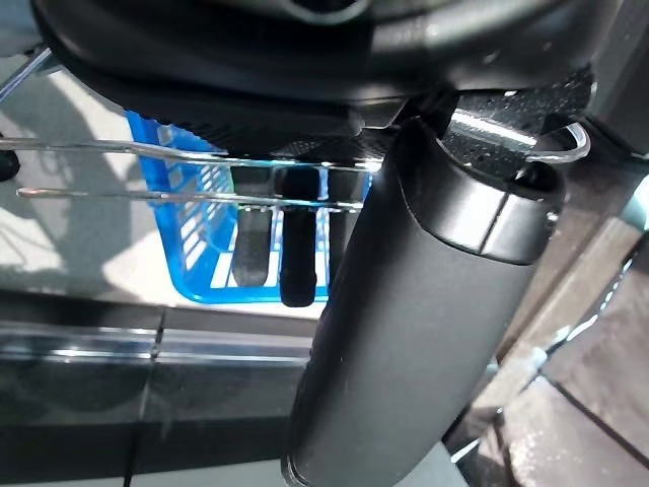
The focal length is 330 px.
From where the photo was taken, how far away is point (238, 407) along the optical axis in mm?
632

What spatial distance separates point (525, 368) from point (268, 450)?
0.73 m

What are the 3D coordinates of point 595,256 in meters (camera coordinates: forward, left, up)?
(0.780, -0.636, -0.043)

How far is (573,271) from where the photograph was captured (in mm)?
786

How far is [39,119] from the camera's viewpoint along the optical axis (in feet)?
1.53

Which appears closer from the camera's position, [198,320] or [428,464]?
[198,320]

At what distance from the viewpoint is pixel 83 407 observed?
525mm

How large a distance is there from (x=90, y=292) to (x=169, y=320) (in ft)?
0.48

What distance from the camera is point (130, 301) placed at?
624 mm

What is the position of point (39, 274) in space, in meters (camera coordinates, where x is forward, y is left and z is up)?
(0.555, 0.492, -0.061)

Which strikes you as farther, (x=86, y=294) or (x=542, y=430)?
(x=542, y=430)

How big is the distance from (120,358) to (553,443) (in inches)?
43.33

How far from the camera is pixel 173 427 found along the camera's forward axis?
603mm

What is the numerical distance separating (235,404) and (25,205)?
0.48m

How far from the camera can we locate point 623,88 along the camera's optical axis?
1.795ft

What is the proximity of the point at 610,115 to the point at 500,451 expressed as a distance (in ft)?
3.17

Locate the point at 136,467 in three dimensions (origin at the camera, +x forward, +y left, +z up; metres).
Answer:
(0.618, 0.365, -0.432)

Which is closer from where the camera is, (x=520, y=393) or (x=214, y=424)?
(x=214, y=424)

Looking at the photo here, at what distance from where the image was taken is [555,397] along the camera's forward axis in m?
0.94

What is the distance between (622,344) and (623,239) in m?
0.27

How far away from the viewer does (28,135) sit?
46.9 centimetres
